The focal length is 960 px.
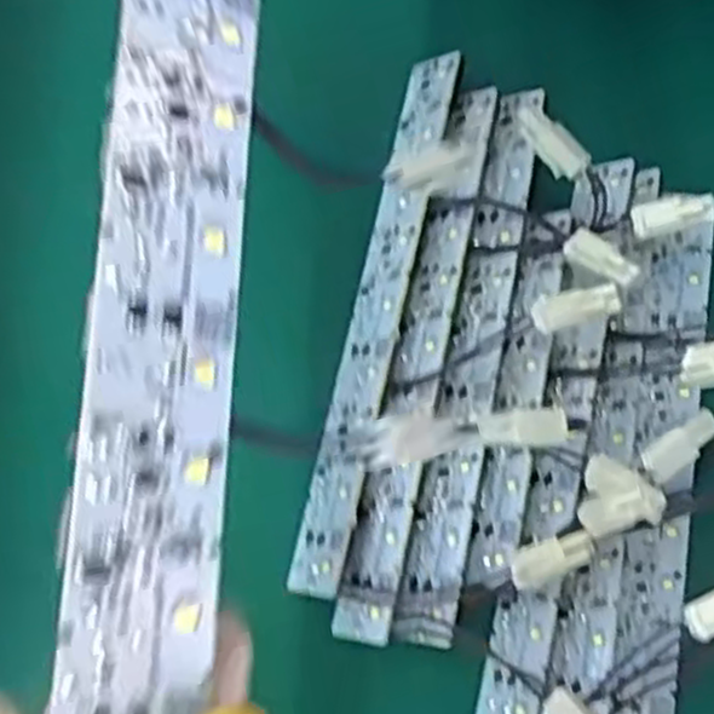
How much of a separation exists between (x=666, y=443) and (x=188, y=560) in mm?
172

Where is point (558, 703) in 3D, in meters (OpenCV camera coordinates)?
(0.059, 0.101, 0.267)

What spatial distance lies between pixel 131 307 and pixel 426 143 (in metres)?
0.199

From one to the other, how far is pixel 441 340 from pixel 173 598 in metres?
0.177

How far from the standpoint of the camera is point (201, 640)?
157mm

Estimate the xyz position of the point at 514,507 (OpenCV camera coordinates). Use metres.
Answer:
(0.051, 0.049, 0.301)

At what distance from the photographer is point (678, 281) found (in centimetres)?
32.3

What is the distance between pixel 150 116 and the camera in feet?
0.568

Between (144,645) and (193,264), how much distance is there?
6.3 centimetres

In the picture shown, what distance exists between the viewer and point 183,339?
0.168 metres

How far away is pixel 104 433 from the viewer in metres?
0.157

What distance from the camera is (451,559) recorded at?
299mm

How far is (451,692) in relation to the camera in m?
0.334

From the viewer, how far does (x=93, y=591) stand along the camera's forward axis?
0.151 m

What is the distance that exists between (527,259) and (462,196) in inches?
1.24

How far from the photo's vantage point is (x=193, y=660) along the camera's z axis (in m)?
0.155

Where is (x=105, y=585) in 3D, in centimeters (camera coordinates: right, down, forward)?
(-3.8, 3.5, 15.2)

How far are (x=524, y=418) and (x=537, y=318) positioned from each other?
37 millimetres
